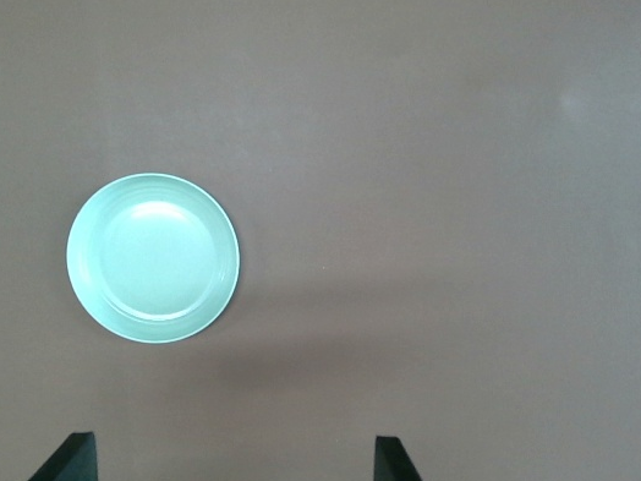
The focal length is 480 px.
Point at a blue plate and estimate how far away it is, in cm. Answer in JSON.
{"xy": [152, 246], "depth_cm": 56.5}
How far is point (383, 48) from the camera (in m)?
0.55
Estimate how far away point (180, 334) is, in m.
0.56
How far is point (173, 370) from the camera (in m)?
0.59
